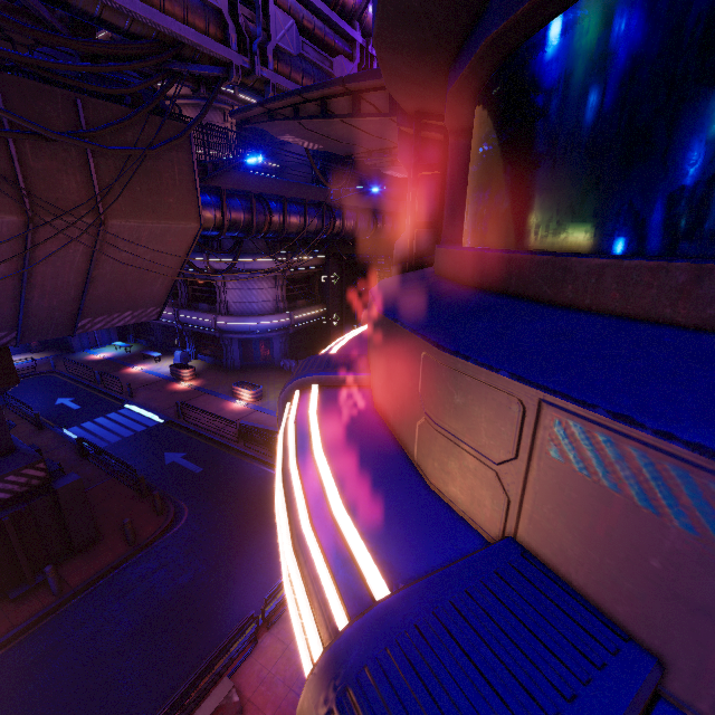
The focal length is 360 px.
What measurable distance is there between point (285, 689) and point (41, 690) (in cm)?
605

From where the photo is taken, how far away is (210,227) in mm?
13984

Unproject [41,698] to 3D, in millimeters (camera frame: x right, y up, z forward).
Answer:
(-7683, -8309, 8703)

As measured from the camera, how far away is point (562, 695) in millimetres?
807

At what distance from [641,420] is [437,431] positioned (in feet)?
2.52

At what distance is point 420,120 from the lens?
360 cm

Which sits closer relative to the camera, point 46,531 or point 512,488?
point 512,488

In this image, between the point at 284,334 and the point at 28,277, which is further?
the point at 284,334

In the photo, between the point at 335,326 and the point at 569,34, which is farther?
the point at 335,326

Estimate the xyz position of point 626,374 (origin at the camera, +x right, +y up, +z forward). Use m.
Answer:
(0.76, -0.05, 1.01)

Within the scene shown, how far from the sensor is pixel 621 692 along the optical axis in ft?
2.67

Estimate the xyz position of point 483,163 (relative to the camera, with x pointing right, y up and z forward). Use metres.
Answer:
(0.83, 1.27, 2.35)

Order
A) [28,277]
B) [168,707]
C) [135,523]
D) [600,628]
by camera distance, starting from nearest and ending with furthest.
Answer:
[600,628] < [168,707] < [28,277] < [135,523]

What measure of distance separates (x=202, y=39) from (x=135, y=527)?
15.3 m

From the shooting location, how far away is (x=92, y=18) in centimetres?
633

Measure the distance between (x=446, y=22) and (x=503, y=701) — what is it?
2.94m

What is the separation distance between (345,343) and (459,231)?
64.2 inches

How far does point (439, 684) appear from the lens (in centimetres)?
83

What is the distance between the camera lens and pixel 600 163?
1490 millimetres

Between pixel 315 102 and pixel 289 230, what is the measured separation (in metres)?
12.3

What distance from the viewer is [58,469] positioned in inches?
505

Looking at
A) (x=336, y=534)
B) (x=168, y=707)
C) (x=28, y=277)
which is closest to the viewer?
(x=336, y=534)

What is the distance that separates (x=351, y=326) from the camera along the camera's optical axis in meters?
37.5
